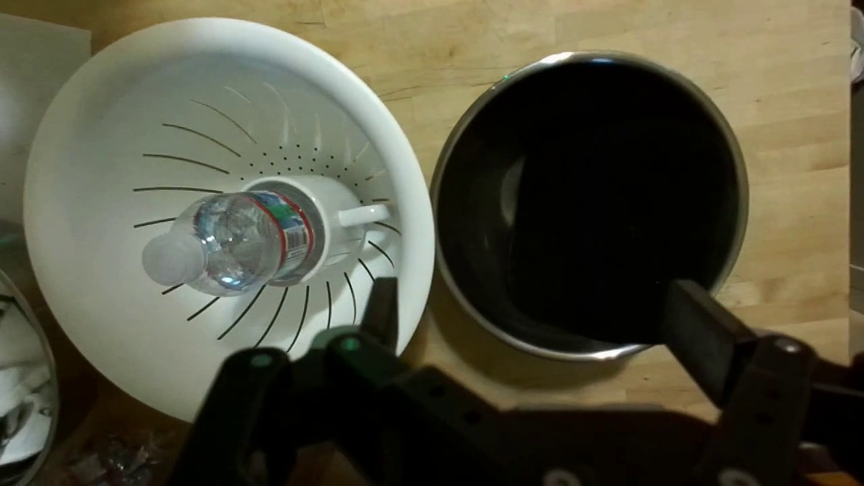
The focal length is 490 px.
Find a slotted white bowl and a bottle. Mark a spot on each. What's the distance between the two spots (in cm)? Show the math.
Slotted white bowl: pixel (211, 105), depth: about 38.4 cm
Bottle: pixel (238, 241), depth: about 28.9 cm
Offset in the image plane: about 12.1 cm
Depth offset = 38.4 - 28.9 = 9.5 cm
Straight-line distance = sqrt(offset in the image plane^2 + depth offset^2) = sqrt(12.1^2 + 9.5^2) = 15.4 cm
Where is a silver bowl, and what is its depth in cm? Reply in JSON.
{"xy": [589, 181], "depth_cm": 38.1}
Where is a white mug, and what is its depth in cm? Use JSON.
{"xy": [343, 214], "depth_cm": 37.4}
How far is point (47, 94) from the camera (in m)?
0.462
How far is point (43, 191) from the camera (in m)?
0.316
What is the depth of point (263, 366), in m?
0.104
